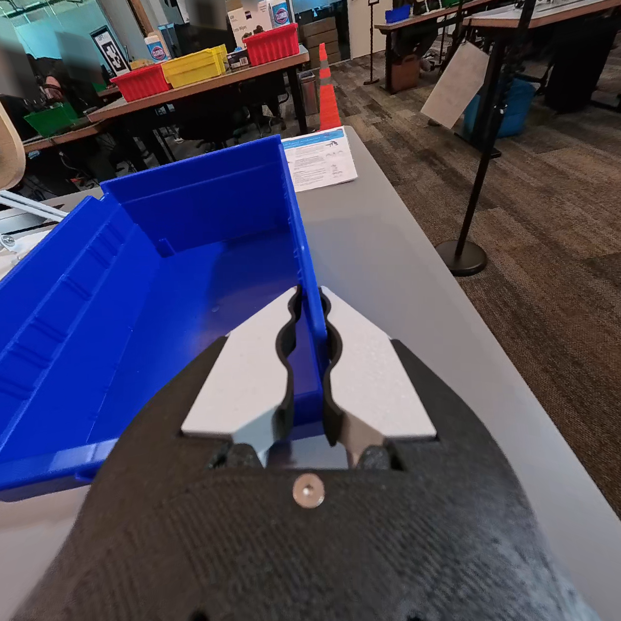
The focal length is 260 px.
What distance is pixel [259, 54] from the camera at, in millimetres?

roughly 1327 millimetres

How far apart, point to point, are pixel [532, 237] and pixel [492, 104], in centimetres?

roughly 121.0 centimetres

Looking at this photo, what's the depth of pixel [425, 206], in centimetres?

roughly 159.9 centimetres

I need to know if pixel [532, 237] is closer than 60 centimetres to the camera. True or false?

false

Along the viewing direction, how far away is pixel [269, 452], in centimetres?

roughly 17.2 centimetres

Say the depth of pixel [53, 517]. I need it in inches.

roughly 6.7 inches

